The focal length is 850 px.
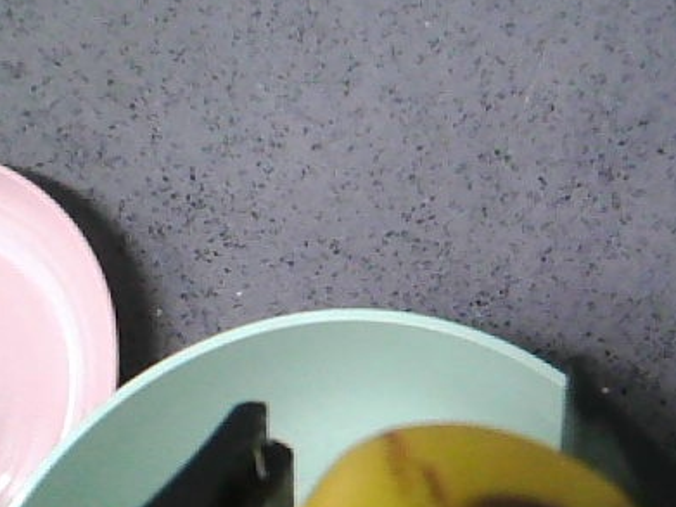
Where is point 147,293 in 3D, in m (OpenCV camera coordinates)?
(-0.075, 0.016, 0.346)

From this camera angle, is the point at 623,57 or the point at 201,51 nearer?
the point at 623,57

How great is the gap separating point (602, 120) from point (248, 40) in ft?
0.516

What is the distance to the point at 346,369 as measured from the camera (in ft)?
0.829

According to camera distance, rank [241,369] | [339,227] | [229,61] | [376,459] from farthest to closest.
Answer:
1. [229,61]
2. [339,227]
3. [241,369]
4. [376,459]

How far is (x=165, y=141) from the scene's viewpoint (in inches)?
14.42

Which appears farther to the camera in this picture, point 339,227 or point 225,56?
point 225,56

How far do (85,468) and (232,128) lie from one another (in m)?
0.169

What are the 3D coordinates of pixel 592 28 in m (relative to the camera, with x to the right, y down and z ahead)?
(0.110, -0.097, 0.359)

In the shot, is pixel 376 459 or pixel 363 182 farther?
pixel 363 182

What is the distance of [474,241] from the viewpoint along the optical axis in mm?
337

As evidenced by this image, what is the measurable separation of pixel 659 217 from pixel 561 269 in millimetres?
45

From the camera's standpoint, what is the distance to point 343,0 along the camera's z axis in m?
0.378

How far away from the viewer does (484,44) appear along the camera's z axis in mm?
363

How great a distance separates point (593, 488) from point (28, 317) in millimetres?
295

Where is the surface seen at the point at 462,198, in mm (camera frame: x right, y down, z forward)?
(51, -23, 343)

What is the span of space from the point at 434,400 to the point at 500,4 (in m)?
0.191

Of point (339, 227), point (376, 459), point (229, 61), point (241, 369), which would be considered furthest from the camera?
point (229, 61)

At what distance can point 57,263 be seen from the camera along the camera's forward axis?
1.111 feet

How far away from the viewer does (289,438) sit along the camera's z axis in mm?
277

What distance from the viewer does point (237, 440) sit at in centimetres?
9.9

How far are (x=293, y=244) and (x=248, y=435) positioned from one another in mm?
247

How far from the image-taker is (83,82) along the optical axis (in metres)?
0.380
